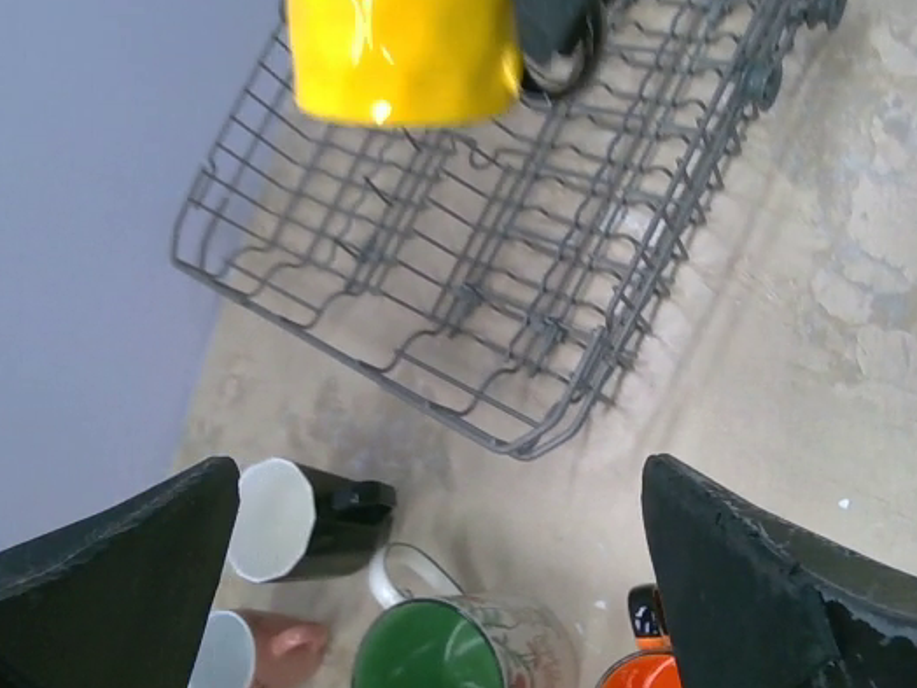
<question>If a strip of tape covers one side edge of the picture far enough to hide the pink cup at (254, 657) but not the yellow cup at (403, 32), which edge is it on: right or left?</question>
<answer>left</answer>
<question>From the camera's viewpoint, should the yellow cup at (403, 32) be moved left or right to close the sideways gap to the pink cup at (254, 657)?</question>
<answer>left</answer>
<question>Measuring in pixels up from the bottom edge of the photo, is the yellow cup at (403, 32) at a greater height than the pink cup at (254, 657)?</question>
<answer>yes</answer>
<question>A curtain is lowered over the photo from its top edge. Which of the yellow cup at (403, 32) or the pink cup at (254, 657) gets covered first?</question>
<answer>the yellow cup</answer>
